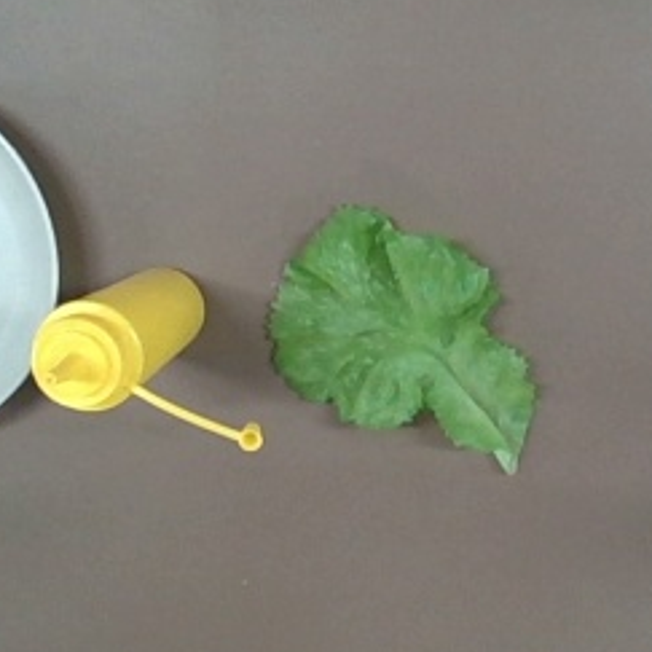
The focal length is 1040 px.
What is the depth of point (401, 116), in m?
0.552
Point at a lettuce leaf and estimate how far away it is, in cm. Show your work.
Pixel: (382, 309)
Endpoints: (279, 291), (526, 366)
Span in the image = √((526 - 279)² + (366 - 291)²) = 258 px
Real span ≈ 14.0 cm
Depth = focal length × real span / span in the image = 1040 × 14.0 / 258 = 56.4 cm
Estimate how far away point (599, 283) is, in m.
0.568
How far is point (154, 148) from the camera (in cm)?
55.8
